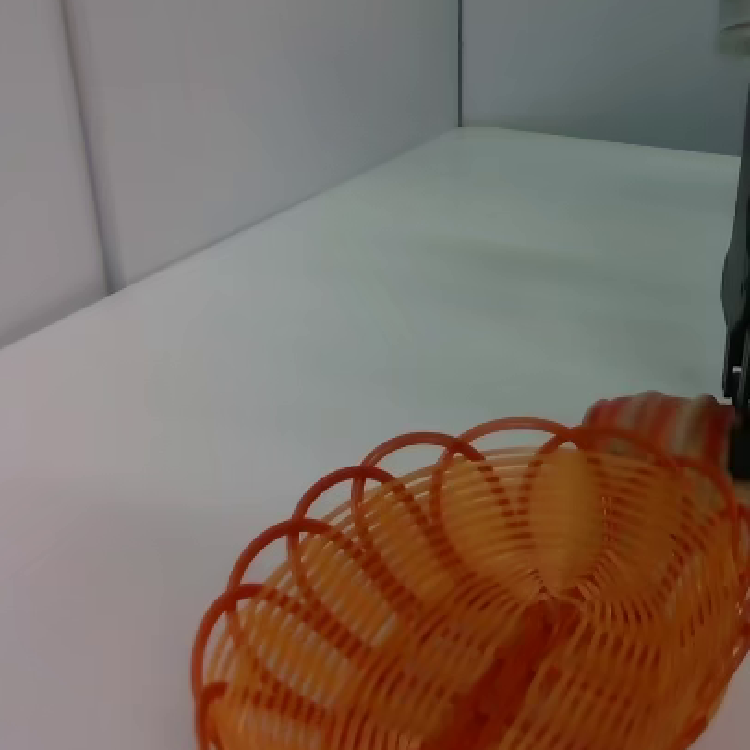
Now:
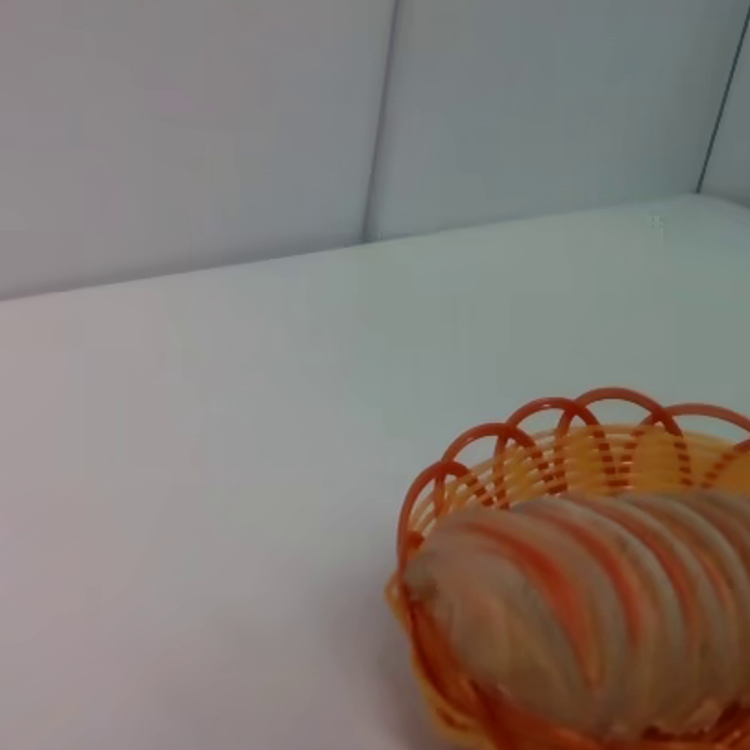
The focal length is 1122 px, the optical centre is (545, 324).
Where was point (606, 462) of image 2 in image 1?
[413, 510]
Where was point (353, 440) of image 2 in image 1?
[147, 550]
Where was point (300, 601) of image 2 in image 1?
out of view
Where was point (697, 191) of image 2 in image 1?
[459, 124]
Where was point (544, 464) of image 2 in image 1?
[346, 540]
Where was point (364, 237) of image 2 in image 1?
[109, 284]
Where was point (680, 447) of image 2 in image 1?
[485, 468]
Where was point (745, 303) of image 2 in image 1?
[531, 248]
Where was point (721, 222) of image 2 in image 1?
[491, 157]
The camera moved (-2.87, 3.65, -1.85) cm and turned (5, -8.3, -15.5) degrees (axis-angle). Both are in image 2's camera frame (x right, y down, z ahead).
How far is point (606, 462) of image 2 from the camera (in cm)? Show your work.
Same point in image 1: (413, 510)
Lens distortion: small
With the camera's turn undone = (413, 510) rotated by (-5, 8.3, 15.5) degrees = (515, 588)
Parallax in y = 588 - 462 = 126 px
Pixels from centre = 588 - 324 = 264 px
Depth = (focal length * move down - pixels from centre * move ahead) / parallax = (1122 * 3.65 - 264 * (-1.85)) / 126 = (4095.3 - (-488.4)) / 126 = 4583.7 / 126 = 36.4 cm
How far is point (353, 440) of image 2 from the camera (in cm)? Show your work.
Same point in image 1: (147, 550)
Lens distortion: small
With the camera's turn undone = (147, 550) rotated by (-5, 8.3, 15.5) degrees = (258, 550)
Parallax in y = 550 - 440 = 110 px
Pixels from centre = 550 - 324 = 226 px
Depth = (focal length * move down - pixels from centre * move ahead) / parallax = (1122 * 3.65 - 226 * (-1.85)) / 110 = (4095.3 - (-418.1)) / 110 = 4513.4 / 110 = 41.0 cm
